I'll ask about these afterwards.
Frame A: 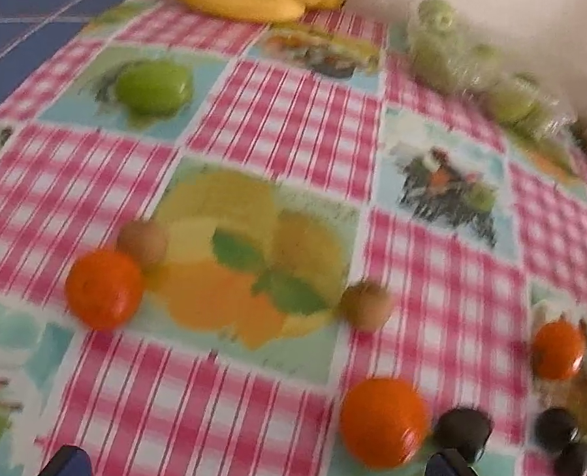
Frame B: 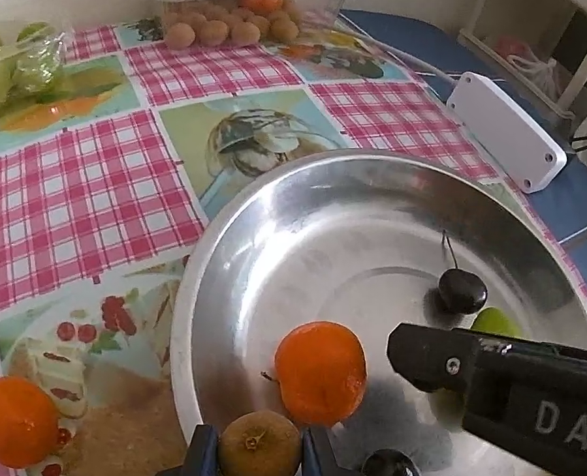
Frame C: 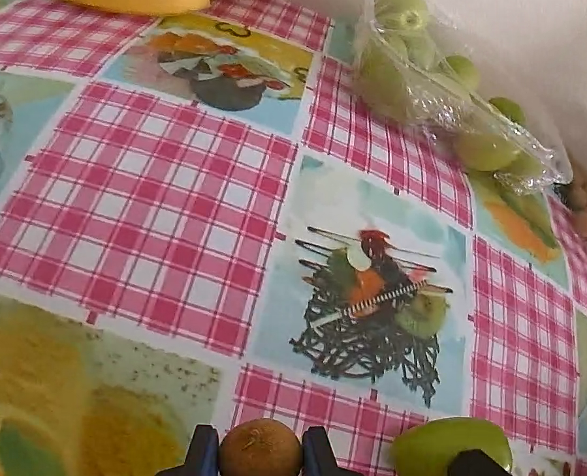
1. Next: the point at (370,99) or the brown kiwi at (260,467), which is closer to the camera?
The brown kiwi at (260,467)
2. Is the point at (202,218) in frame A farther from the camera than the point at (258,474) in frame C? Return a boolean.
True
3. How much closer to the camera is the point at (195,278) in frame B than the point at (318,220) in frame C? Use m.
0.047 meters
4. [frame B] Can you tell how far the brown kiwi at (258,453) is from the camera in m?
Roughly 0.101 meters
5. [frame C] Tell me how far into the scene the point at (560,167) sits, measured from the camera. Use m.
Roughly 0.255 meters
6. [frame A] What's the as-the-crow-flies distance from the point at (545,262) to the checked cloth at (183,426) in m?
Roughly 0.279 meters
